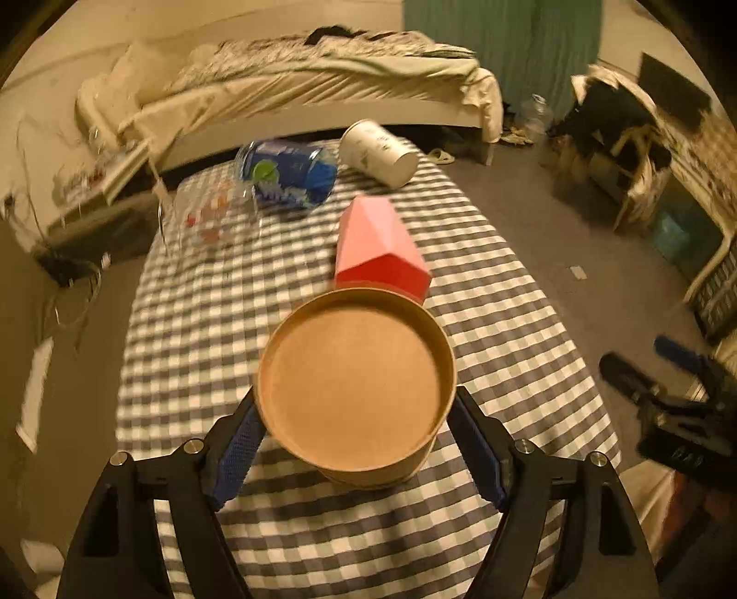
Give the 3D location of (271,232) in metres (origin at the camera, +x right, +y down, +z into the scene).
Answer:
(-0.089, -0.086, 0.275)

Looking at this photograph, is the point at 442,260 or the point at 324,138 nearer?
the point at 442,260

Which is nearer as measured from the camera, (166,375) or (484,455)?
(484,455)

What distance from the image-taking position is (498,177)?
1349mm

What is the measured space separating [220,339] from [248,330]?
24 millimetres

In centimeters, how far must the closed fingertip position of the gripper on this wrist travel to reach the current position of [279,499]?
9.1

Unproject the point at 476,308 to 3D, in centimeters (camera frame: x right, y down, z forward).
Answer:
(9.6, -0.6, 21.7)

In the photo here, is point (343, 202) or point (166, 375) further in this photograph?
point (343, 202)

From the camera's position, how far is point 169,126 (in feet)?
2.866

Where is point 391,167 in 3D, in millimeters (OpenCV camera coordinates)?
(37, -164, 281)

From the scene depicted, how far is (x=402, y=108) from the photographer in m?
1.086

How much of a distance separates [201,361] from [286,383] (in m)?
0.129

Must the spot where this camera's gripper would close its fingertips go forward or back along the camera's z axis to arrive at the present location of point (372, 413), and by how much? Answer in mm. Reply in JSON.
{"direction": "back", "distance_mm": 34}

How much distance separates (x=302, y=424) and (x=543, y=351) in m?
0.196

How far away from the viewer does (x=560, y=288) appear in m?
0.886

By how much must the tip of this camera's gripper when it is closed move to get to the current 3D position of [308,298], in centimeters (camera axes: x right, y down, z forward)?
(-3.9, -4.9, 9.5)

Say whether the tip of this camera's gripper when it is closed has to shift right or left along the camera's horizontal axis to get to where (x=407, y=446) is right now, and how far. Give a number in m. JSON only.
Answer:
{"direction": "right", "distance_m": 0.017}

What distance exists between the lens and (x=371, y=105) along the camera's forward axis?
1050mm

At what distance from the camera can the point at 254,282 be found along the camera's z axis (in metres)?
0.236

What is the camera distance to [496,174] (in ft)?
4.488

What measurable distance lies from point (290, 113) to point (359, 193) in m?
1.081

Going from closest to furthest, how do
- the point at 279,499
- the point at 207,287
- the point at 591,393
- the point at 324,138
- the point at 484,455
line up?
the point at 484,455, the point at 279,499, the point at 591,393, the point at 207,287, the point at 324,138

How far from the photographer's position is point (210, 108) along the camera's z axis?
891mm

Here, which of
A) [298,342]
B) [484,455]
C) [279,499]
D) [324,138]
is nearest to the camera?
[484,455]

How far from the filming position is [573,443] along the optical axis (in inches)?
5.82

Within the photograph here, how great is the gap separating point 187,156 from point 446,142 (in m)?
1.464

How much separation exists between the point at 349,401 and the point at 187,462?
0.060 m
